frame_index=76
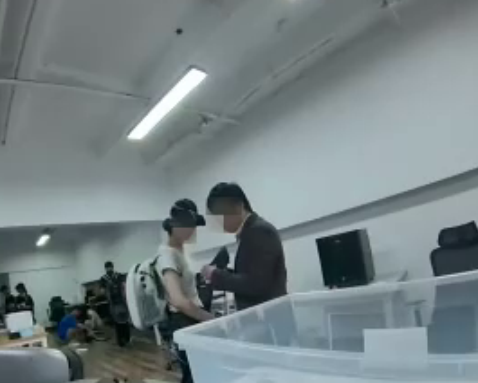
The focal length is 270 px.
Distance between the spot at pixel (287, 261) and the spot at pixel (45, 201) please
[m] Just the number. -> 3.38
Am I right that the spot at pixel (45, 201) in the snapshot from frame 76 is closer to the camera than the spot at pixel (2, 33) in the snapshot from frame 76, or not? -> Nope.
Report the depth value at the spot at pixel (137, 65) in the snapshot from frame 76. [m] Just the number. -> 2.83
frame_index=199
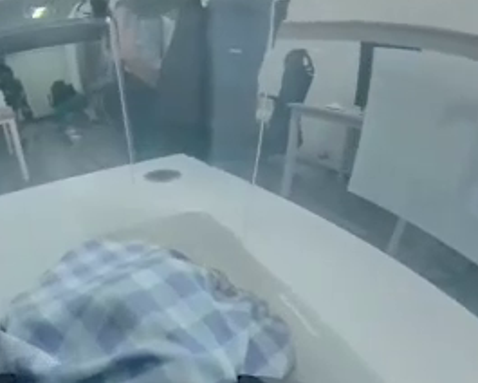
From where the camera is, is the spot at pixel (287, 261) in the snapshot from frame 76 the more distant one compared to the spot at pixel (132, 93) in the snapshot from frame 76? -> Yep.
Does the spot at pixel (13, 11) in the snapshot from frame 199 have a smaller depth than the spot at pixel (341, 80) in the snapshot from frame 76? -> Yep.
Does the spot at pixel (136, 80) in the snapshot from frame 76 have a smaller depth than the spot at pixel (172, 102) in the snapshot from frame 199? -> Nope.
